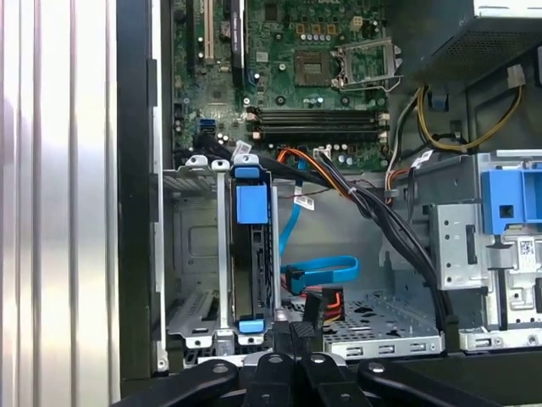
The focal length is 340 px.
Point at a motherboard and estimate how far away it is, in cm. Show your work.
Position in the image: (273, 74)
Edge pixels: (174, 84), (393, 85)
Span in the image = √((393 − 174)² + (85 − 84)²) = 219 px
Real span ≈ 24.4 cm
Depth = focal length × real span ÷ span in the image = 340 × 24.4 ÷ 219 = 37.9 cm
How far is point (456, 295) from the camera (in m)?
0.267
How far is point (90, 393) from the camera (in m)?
0.369
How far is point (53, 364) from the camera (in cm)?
36.5
